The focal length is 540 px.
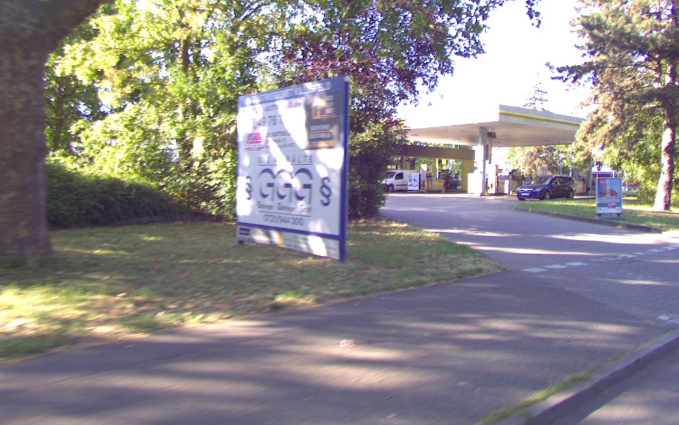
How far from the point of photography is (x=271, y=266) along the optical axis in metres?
8.43

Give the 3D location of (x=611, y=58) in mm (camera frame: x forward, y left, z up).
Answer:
(23248, -11569, 6330)

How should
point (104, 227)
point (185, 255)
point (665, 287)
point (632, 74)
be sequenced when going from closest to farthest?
point (665, 287)
point (185, 255)
point (104, 227)
point (632, 74)

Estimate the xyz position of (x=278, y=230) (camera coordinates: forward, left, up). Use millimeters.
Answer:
(9829, 1140, -310)

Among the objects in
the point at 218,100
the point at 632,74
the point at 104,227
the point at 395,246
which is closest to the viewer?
the point at 395,246

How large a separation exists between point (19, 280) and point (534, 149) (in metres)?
57.7

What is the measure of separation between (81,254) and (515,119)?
31.4 m

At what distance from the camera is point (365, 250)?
966 centimetres

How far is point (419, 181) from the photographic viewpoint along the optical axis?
42346mm

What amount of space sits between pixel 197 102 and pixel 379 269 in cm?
1057

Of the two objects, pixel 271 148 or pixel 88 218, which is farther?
pixel 88 218

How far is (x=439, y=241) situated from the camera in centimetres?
1149

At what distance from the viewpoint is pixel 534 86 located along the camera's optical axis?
60.4 metres

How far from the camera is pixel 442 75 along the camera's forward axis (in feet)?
62.3

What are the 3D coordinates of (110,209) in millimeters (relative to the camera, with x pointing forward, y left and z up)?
(14127, 6192, 70)

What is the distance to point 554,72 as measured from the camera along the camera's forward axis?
79.7 ft

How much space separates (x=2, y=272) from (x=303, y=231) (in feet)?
14.8

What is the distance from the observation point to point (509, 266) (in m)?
9.13

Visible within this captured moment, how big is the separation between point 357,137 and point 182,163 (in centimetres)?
591

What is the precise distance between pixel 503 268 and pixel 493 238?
446 cm

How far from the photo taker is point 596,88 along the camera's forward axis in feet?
84.7

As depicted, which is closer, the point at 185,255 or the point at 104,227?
the point at 185,255

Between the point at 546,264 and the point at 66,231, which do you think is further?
the point at 66,231
